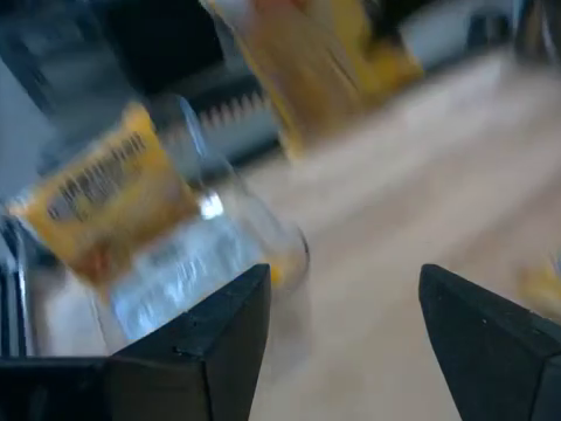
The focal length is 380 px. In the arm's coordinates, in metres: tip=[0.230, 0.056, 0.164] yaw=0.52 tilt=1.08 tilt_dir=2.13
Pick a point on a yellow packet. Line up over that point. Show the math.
Yellow packet: pixel (98, 205)
Going straight down, the gripper lands: below the picture
Error right in the picture: about -0.197 m
Error up in the picture: about 0.155 m
Picture right, in the arm's axes = (cos(yaw), sin(yaw)) = (cos(0.52), sin(0.52)) = (0.868, 0.497)
Picture up, in the arm's axes = (-sin(yaw), cos(yaw)) = (-0.497, 0.868)
Move = error right * picture right + error up * picture up = -0.197 * (0.868, 0.497) + 0.155 * (-0.497, 0.868) = (-0.248, 0.037) m
New position = tip + move = (0.230, 0.056) + (-0.248, 0.037) = (-0.018, 0.093) m
Distance to move = sqrt((-0.248)^2 + 0.037^2) = 0.251 m
Lined up before moving (within 0.02 m)? 0.251 >= 0.02, so no
